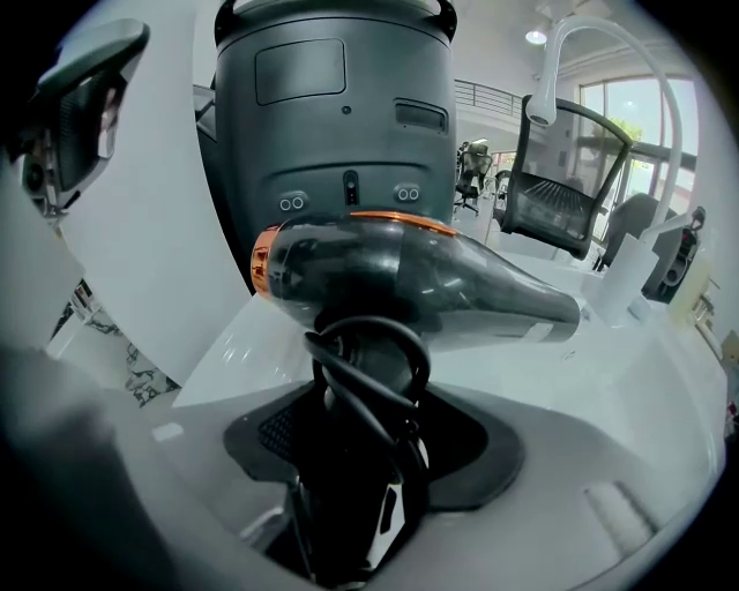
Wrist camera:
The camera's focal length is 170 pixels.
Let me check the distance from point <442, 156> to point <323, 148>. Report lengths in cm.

Straight line: 24.3 cm.

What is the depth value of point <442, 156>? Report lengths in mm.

The camera is 298 mm from point <442, 156>.

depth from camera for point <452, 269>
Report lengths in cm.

That's 8.4 cm.

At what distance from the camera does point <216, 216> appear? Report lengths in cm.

It's about 25.4 cm away.

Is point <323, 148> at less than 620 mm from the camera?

Yep.

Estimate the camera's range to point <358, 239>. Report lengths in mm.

Looks like 81 mm.

